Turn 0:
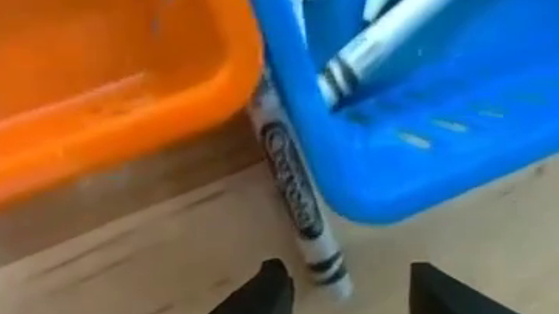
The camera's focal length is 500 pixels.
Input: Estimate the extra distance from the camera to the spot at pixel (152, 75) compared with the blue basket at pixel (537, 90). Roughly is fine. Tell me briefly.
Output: Looks like 0.02 metres.
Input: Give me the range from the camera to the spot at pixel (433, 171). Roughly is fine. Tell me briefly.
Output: 0.07 metres.
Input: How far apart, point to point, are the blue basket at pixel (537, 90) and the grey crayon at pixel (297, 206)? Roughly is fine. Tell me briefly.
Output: That's roughly 0.06 metres.
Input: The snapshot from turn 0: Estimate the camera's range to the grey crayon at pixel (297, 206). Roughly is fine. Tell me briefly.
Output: It's roughly 0.12 metres from the lens.
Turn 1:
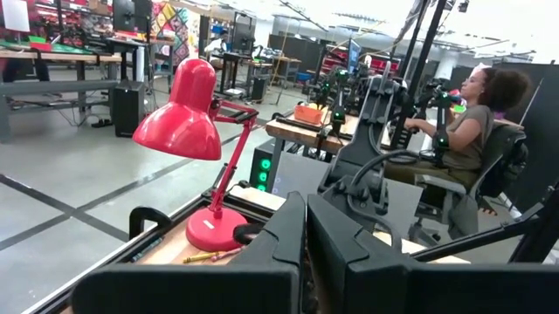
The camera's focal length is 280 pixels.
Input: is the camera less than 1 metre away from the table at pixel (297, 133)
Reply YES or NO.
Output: NO.
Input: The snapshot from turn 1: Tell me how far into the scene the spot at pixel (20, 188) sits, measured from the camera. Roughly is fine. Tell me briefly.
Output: About 2.13 metres.
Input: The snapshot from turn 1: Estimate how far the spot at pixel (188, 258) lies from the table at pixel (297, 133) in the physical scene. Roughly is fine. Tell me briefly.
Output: Best guess: 1.27 metres.
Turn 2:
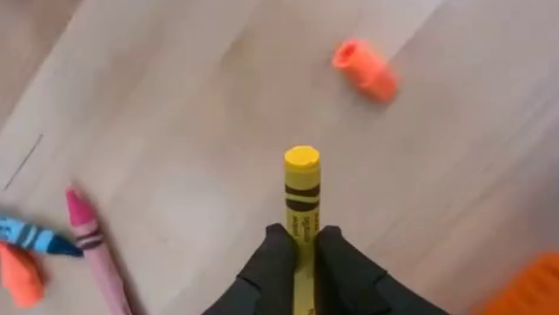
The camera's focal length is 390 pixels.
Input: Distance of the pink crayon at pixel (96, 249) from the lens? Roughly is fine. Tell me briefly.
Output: Looks like 0.14 metres.
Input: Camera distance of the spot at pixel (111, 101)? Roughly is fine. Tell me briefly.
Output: It's roughly 0.13 metres from the lens.
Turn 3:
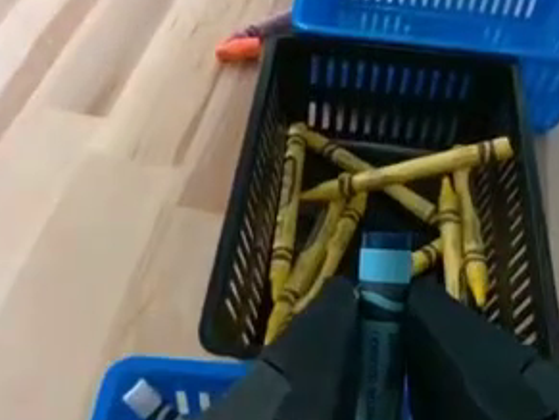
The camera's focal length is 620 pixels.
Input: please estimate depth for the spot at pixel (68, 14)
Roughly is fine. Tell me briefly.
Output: Estimated at 0.37 metres.
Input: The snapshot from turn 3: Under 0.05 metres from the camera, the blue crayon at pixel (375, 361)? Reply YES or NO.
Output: NO.
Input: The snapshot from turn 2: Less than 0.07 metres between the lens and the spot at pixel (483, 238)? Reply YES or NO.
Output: NO.
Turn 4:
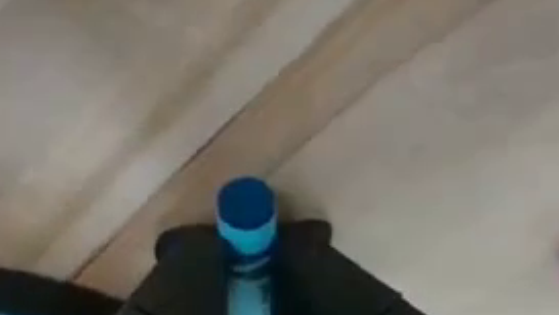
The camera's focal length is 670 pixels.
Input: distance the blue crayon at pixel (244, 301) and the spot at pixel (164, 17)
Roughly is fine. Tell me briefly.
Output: I get 0.05 metres.
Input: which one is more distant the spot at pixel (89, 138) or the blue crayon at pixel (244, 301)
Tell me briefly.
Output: The more distant is the blue crayon at pixel (244, 301).
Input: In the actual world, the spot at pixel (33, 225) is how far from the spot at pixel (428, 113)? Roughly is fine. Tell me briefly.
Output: That's roughly 0.05 metres.
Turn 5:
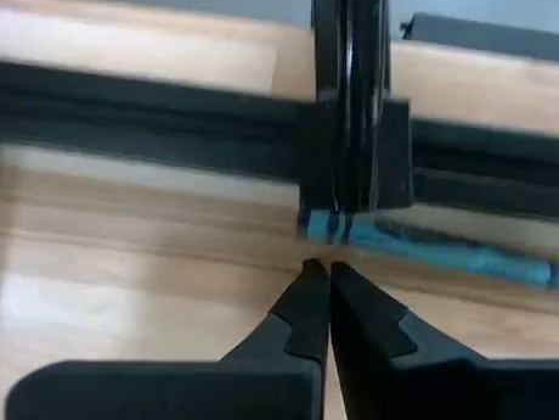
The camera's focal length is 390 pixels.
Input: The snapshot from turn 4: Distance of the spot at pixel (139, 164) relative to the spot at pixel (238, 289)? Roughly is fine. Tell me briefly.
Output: That's roughly 0.03 metres.
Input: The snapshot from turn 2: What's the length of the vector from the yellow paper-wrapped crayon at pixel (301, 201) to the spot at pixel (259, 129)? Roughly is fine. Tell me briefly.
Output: Straight line: 0.05 metres.
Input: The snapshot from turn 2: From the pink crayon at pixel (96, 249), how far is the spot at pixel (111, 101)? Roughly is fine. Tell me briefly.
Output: Looks like 0.06 metres.
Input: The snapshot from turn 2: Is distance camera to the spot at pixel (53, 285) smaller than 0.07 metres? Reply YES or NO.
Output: NO.
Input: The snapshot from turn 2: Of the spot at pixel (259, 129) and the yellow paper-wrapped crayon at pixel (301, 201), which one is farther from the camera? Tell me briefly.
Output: The spot at pixel (259, 129), I'd say.
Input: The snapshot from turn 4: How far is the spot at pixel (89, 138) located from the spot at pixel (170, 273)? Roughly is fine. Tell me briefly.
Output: Straight line: 0.02 metres.
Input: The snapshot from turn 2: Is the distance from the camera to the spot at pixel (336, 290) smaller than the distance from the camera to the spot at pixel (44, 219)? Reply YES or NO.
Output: YES.
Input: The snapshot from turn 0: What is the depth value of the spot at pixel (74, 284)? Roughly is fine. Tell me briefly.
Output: It's about 0.12 metres away.
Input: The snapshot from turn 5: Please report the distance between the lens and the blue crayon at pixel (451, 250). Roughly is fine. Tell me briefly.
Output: 0.11 metres from the camera.
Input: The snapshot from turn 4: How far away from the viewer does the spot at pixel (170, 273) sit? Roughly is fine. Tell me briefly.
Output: The depth is 0.08 metres.
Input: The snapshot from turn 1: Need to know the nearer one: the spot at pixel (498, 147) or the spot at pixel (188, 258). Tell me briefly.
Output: The spot at pixel (188, 258) is closer to the camera.
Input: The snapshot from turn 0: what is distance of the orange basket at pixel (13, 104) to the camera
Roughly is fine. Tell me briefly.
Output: That's 0.11 metres.
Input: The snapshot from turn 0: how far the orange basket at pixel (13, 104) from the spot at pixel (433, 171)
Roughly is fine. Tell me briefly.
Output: About 0.09 metres apart.
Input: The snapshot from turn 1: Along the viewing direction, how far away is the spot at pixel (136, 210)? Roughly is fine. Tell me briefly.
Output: Roughly 0.64 metres.
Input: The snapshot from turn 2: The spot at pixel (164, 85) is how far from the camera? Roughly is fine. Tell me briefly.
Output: It's about 0.13 metres away.
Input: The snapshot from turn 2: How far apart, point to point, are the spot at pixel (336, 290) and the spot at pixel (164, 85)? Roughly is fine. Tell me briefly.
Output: Roughly 0.09 metres in a straight line.
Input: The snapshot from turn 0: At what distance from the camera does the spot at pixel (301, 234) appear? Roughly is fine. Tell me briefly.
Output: The depth is 0.12 metres.
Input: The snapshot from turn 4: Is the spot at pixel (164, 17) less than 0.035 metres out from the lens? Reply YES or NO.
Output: NO.
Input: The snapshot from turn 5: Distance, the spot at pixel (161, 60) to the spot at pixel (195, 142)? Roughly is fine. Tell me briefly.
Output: It comes to 0.03 metres.
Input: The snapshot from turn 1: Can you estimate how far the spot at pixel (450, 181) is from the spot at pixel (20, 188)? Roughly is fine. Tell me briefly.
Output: 3.09 metres or so.
